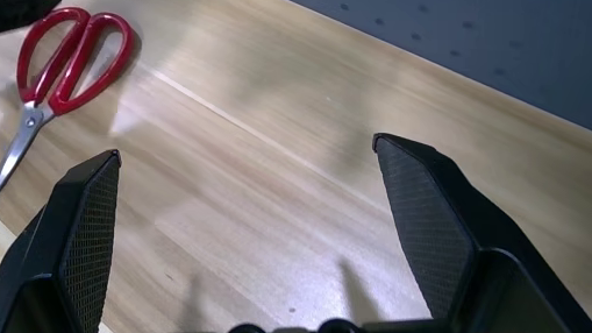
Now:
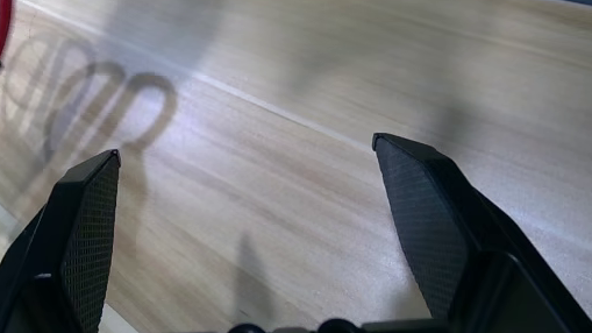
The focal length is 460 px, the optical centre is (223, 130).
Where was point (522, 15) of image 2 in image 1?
[418, 73]
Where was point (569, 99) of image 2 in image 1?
[441, 138]
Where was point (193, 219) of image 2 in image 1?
[137, 194]
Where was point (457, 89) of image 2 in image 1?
[366, 119]
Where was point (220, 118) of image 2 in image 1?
[173, 113]
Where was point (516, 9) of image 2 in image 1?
[415, 68]
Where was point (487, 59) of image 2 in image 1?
[390, 101]
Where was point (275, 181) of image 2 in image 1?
[213, 170]
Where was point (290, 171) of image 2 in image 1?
[227, 164]
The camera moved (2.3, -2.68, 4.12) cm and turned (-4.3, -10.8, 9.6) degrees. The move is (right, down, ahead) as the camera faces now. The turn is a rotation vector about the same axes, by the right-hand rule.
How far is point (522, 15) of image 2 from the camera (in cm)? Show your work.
In image 1: (418, 73)
Lens distortion: small
With the camera's turn undone = (418, 73) rotated by (4.3, 10.8, -9.6) degrees = (517, -14)
Shift in y = -14 - 15 = -29 px
Pixels from centre = -14 - 130 = -144 px
Depth = (focal length * move down - pixels from centre * move ahead) / shift = (460 * (-2.68) - (-144) * 4.12) / (-29) = (-1232.8 - (-593.28)) / (-29) = -639.52 / (-29) = 22.1 cm
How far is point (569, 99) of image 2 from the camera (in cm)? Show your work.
In image 1: (441, 138)
Lens distortion: small
With the camera's turn undone = (441, 138) rotated by (4.3, 10.8, -9.6) degrees = (555, 53)
Shift in y = 53 - 99 = -46 px
Pixels from centre = 53 - 130 = -77 px
Depth = (focal length * move down - pixels from centre * move ahead) / shift = (460 * (-2.68) - (-77) * 4.12) / (-46) = (-1232.8 - (-317.24)) / (-46) = -915.56 / (-46) = 19.9 cm
